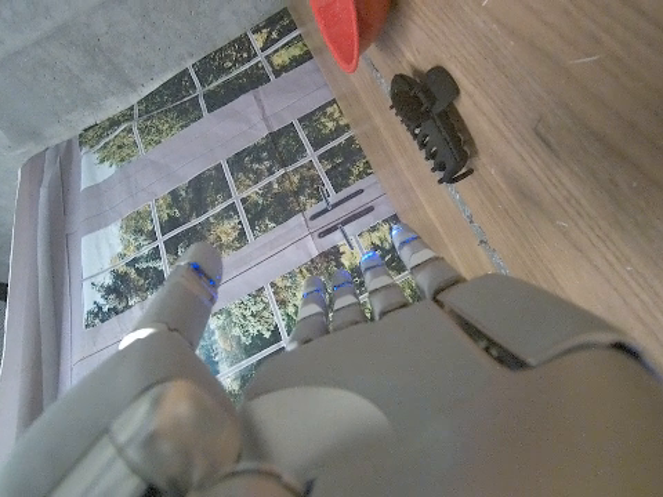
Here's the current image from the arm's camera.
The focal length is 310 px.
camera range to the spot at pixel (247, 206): 27 inches.
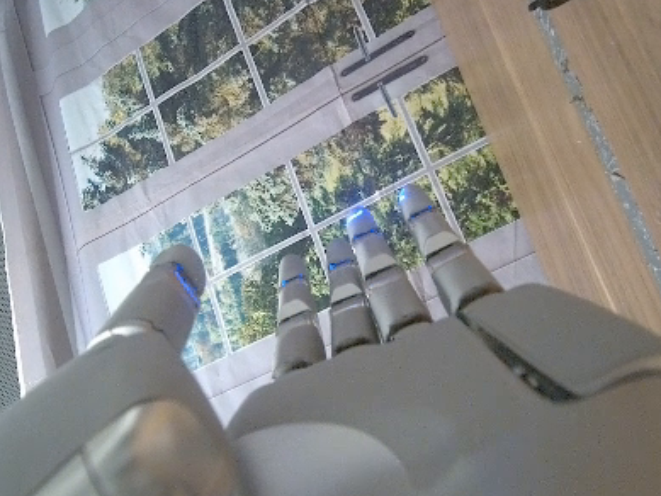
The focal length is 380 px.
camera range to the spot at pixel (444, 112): 22 inches.
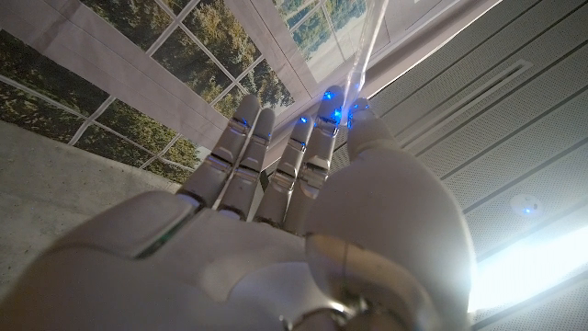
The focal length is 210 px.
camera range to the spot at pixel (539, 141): 41 inches.
